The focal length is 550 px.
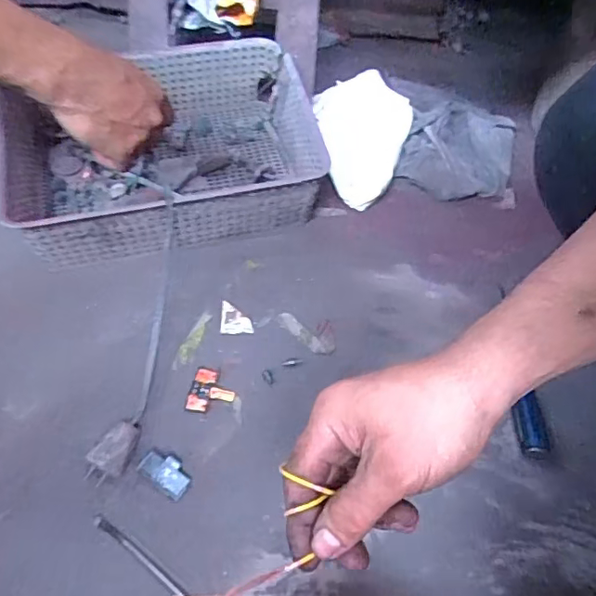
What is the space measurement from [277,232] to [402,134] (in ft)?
1.002

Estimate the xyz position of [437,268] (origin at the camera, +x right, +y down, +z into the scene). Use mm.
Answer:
(169, -36, 654)

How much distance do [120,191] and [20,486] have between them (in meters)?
0.339

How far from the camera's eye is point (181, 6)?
71.4cm

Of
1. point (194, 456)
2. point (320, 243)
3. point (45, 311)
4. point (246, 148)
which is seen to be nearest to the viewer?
point (194, 456)

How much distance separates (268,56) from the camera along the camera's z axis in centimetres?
71.5

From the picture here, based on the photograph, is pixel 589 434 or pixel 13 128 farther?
pixel 13 128

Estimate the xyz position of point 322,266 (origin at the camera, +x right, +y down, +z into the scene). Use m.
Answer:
(0.030, -0.037, 0.645)

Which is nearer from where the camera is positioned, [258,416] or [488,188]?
[258,416]

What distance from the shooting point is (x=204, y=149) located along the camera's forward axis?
73.0 cm

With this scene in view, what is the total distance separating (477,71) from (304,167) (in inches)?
17.59

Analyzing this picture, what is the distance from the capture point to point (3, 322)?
0.581m

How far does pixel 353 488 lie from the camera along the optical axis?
0.903 ft

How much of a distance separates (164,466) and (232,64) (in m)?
0.516

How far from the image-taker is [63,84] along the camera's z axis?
1.424ft

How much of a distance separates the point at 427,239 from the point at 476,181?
0.129 m

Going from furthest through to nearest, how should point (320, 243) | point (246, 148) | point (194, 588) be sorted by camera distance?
point (246, 148) > point (320, 243) > point (194, 588)

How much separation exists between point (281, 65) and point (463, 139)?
0.913ft

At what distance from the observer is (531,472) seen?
1.703 ft

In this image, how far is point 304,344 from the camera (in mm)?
588

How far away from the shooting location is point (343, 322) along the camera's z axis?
0.609 m

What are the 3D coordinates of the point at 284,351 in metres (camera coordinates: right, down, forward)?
(-0.014, 0.056, 0.582)
